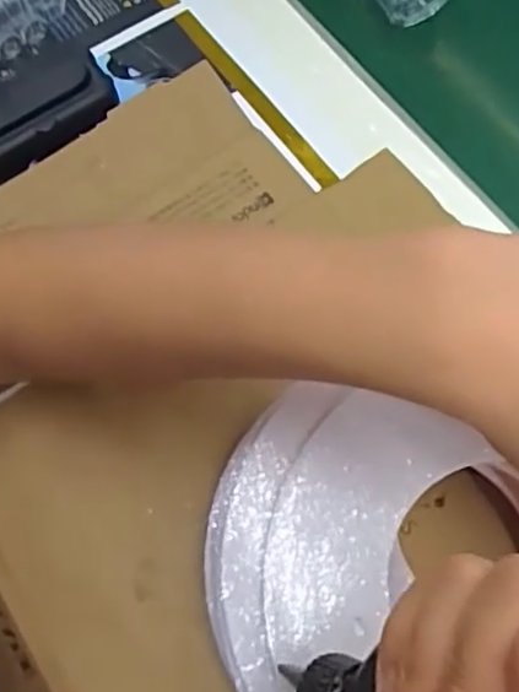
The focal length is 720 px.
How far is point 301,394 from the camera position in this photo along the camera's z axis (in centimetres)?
32.9

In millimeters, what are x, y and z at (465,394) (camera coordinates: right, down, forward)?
(60, 14, 221)

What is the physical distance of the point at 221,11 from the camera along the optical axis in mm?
493

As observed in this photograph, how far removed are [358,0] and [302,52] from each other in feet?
0.26

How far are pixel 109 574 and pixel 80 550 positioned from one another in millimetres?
20

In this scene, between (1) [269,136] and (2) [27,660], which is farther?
(1) [269,136]

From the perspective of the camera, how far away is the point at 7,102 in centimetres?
42.6

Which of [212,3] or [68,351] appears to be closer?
[68,351]

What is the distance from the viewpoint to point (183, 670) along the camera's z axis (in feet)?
1.14

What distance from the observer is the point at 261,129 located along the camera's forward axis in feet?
1.50

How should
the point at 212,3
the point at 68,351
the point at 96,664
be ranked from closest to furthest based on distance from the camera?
1. the point at 68,351
2. the point at 96,664
3. the point at 212,3

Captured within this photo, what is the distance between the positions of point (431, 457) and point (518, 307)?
0.10 metres

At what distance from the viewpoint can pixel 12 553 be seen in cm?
36.6

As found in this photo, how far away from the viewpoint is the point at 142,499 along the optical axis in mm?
373

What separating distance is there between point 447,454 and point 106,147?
0.28m

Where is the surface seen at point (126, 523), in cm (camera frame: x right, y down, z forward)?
(-6.8, 9.0, 37.2)

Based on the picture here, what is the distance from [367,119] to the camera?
0.48 m

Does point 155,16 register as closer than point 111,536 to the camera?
No

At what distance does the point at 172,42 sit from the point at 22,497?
0.31 meters

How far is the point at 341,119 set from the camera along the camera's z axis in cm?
48.4

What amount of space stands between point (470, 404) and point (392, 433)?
0.08m

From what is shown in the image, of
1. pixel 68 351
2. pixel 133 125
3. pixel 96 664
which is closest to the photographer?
pixel 68 351

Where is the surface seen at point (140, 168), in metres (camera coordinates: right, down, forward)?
(-0.074, -0.111, 0.437)
